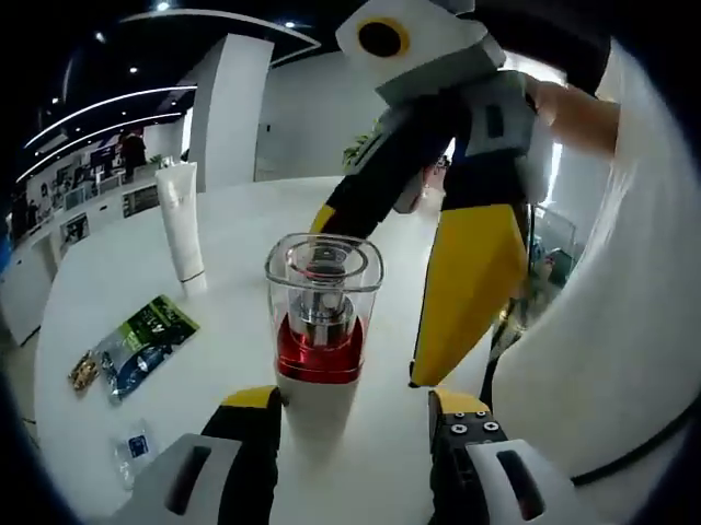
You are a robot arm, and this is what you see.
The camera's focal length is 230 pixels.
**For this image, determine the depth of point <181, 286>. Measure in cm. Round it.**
26cm

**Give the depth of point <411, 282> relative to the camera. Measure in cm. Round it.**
40cm

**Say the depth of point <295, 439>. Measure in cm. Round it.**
16cm

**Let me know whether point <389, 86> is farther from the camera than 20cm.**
no

